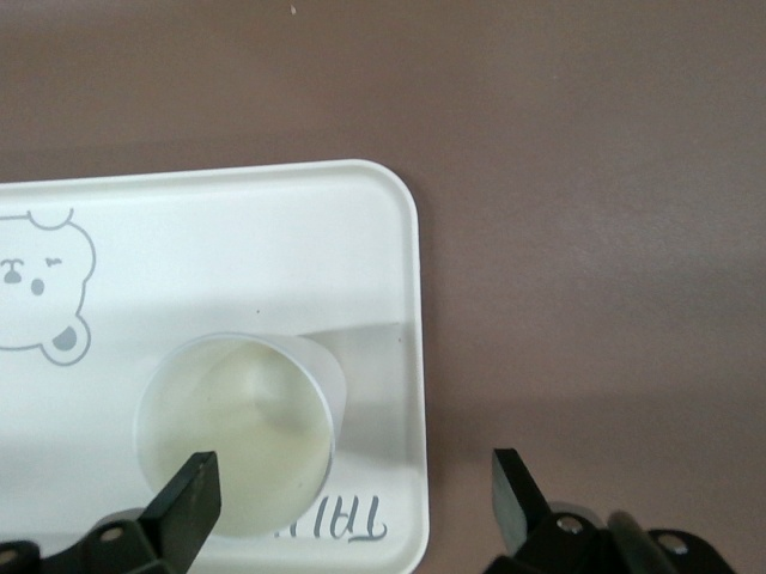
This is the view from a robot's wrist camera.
Prompt: move needed by the fingertips to reach the tray located at column 238, row 239, gripper frame
In millimeters, please. Number only. Use signs: + is right and down and forward.
Response: -69, -76, +100

